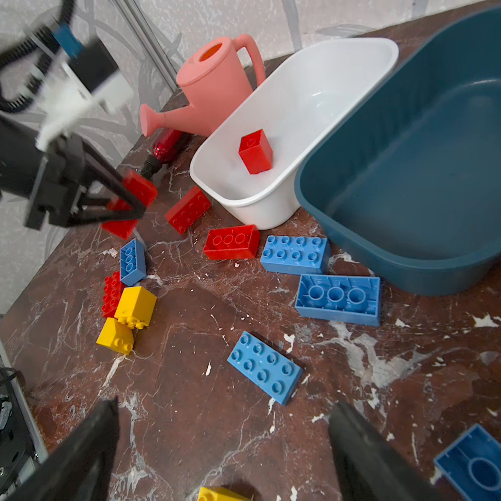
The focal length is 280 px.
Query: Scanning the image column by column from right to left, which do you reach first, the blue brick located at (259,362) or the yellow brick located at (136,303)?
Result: the blue brick
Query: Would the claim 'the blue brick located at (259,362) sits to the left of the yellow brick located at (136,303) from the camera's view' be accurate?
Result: no
